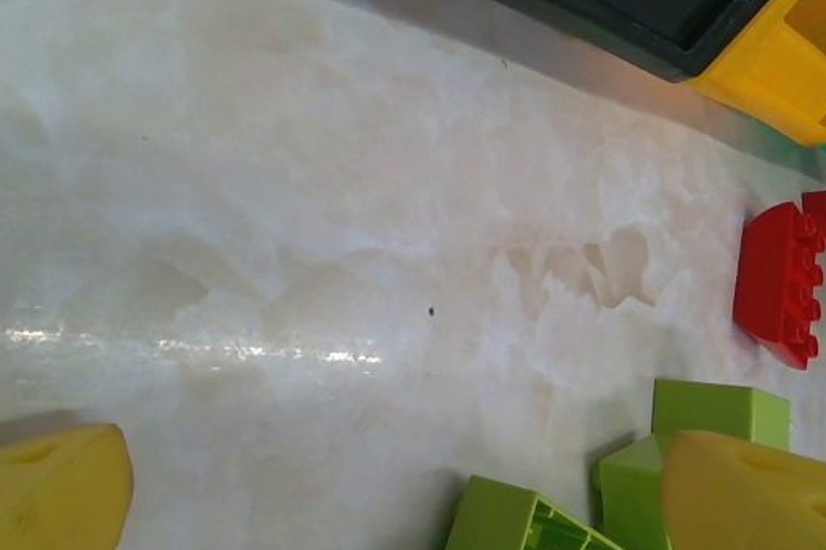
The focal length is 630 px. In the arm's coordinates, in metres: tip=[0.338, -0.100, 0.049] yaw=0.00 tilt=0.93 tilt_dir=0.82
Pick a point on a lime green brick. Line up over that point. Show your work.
Lime green brick: at (745, 412)
Spot straight below the gripper: (270, 432)
Error right in the picture ≈ 0.146 m
Error up in the picture ≈ -0.004 m
Picture right, in the arm's axes = (cos(yaw), sin(yaw)) = (cos(0.00), sin(0.00)) = (1.000, 0.000)
Picture up, in the arm's axes = (-sin(yaw), cos(yaw)) = (0.000, 1.000)
Move = error right × picture right + error up × picture up = 0.146 × (1.000, 0.000) + (-0.004) × (0.000, 1.000) = (0.146, -0.004) m
Goal = tip + move = (0.338, -0.100) + (0.146, -0.004) = (0.484, -0.104) m
Length of the move = √(0.146² + (-0.004)²) = 0.146 m
Lined up before the move (within 0.02 m)? 0.146 ≥ 0.02, so no
